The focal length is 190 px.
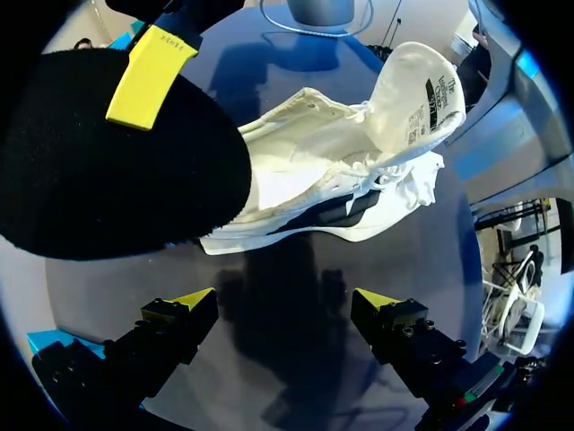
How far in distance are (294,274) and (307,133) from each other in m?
0.134

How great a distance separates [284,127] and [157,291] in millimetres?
220

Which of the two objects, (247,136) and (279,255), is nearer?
(247,136)

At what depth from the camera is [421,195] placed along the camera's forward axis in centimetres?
14.3

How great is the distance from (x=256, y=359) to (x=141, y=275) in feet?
0.561

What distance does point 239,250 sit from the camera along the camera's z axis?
0.185 metres

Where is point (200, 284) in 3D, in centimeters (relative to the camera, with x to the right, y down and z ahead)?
(-9.1, 6.9, 18.2)

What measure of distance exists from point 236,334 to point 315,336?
0.276 ft

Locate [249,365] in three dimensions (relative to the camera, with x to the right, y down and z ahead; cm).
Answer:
(-4.0, 16.2, 16.2)

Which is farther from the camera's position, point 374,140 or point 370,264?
point 370,264

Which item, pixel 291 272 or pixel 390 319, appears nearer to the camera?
pixel 390 319

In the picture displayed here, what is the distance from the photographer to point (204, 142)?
3.01 inches

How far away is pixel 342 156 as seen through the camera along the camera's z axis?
0.574 feet

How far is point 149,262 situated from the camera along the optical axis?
183 millimetres

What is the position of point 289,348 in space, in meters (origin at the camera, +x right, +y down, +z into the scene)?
(0.004, 0.138, 0.169)

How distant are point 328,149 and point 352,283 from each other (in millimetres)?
139

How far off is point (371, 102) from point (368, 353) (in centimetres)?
25.0

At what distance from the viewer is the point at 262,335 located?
0.172m

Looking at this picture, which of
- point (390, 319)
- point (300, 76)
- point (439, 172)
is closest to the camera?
point (390, 319)

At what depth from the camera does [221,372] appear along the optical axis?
15.8 cm

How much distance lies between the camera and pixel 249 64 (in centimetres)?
26.3

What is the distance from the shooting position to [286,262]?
19.0 centimetres

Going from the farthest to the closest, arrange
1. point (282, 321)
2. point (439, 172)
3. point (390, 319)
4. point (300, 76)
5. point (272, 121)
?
point (300, 76)
point (439, 172)
point (282, 321)
point (272, 121)
point (390, 319)
